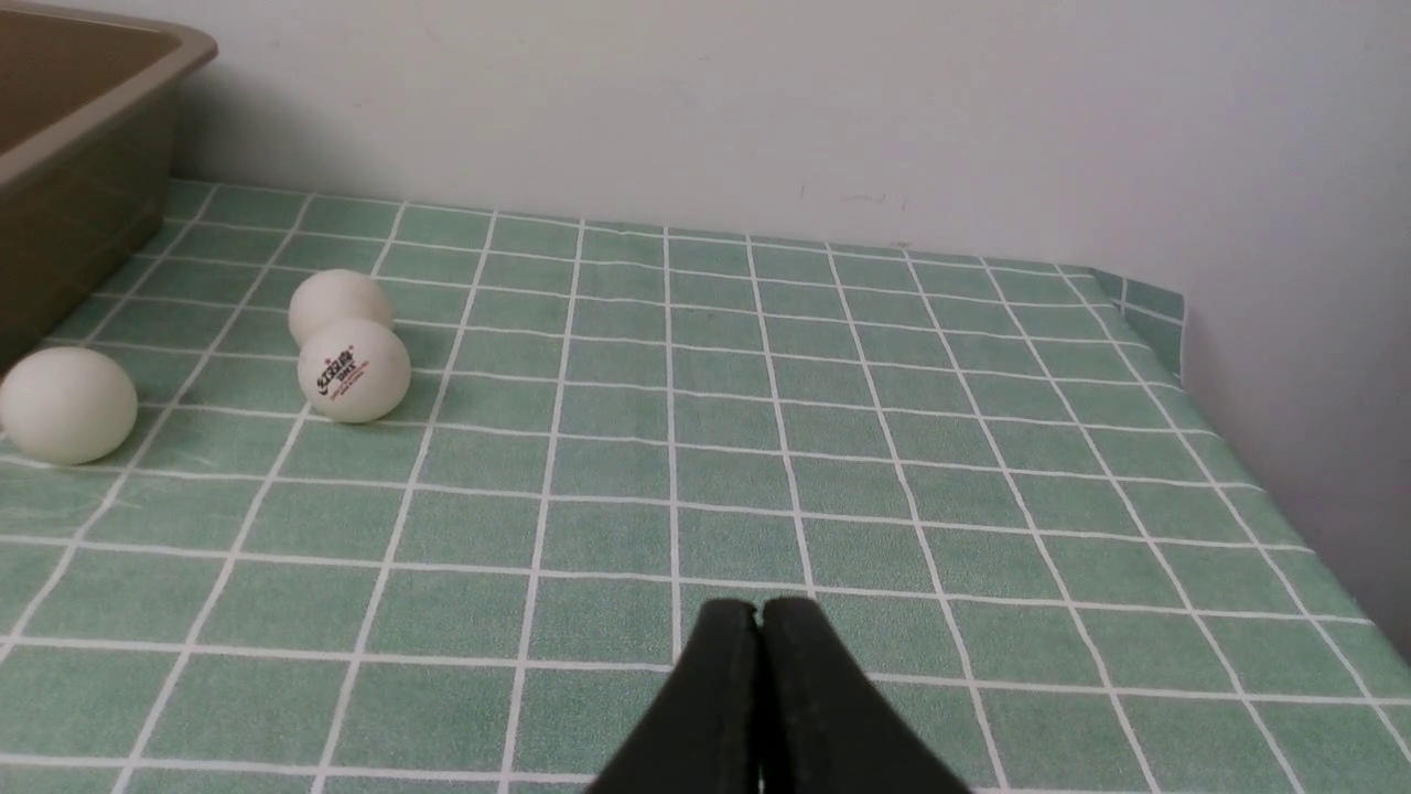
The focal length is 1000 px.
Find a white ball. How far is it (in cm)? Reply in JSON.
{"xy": [66, 389], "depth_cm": 32.8}
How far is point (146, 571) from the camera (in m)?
0.310
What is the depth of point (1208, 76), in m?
0.536
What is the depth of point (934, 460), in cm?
41.7
